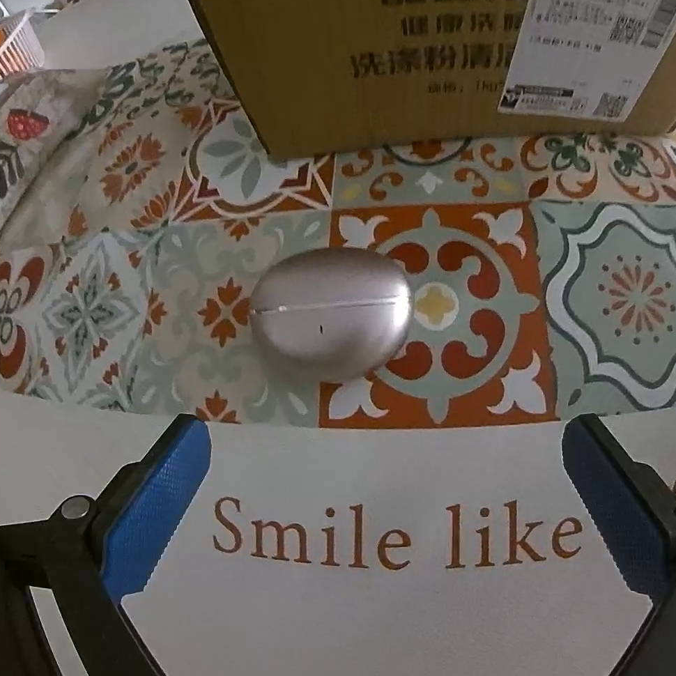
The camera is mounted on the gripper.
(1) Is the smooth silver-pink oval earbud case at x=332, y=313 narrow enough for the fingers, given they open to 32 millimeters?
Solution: No.
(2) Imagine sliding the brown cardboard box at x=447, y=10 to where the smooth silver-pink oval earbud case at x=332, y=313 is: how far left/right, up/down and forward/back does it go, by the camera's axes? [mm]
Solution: Left: 42 millimeters / down: 114 millimeters / forward: 18 millimeters.
